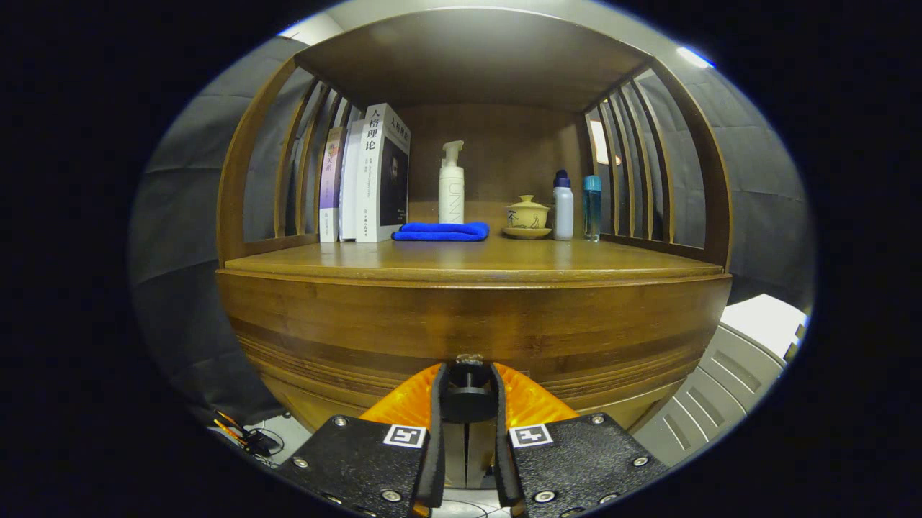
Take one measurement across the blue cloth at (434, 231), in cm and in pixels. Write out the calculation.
Actual size ≈ 13.9 cm
Edge pixels: (397, 231), (488, 231)
Size in pixels = 488 - 397 = 91 px
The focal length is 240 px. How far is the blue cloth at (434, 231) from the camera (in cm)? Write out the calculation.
Distance = focal length × actual size / size in pixels = 240 × 13.9 / 91 = 36.7 cm
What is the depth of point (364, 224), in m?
0.33
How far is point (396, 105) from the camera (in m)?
0.40
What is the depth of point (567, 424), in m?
0.06
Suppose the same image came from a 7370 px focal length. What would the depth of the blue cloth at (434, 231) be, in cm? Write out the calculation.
Distance = focal length × actual size / size in pixels = 7370 × 13.9 / 91 = 1125.7 cm
